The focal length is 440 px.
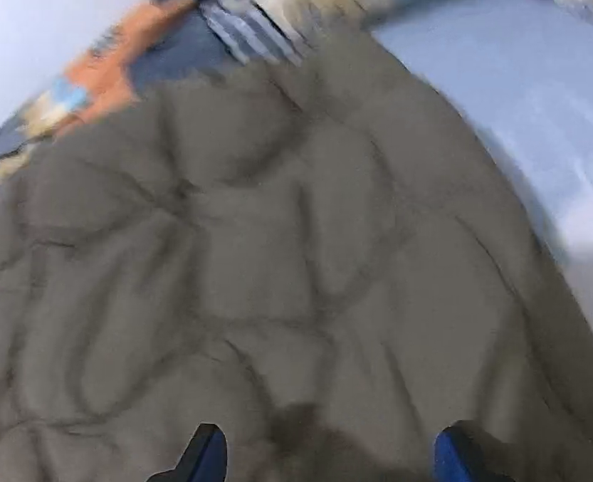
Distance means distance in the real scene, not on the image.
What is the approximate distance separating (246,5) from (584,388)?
18.98 inches

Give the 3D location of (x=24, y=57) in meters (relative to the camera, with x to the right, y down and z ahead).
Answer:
(-0.613, -0.444, 0.791)

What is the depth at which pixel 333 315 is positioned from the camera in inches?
5.84

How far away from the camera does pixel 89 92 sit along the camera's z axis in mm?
515

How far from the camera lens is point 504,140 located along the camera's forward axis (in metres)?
0.267

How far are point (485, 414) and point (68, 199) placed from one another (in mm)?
216

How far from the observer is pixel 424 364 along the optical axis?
0.415 ft

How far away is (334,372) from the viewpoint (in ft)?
0.448

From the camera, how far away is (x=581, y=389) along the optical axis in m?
0.103

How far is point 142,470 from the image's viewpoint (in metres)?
0.127

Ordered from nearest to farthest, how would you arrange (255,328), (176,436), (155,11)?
1. (176,436)
2. (255,328)
3. (155,11)

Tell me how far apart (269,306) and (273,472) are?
0.193 feet

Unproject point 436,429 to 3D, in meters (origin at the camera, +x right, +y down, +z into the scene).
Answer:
(0.041, 0.054, 0.114)

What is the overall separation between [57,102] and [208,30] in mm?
259

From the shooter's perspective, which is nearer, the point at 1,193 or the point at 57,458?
the point at 57,458

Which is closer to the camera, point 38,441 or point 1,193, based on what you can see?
point 38,441

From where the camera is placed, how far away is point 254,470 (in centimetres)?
12.5

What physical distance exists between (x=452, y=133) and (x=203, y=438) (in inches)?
5.94

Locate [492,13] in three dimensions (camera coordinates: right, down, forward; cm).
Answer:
(20.9, -26.7, 41.2)

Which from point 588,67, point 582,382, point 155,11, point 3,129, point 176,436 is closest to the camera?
point 582,382

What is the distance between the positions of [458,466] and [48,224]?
218mm

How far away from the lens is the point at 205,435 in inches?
4.00

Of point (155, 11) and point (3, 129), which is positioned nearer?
point (155, 11)
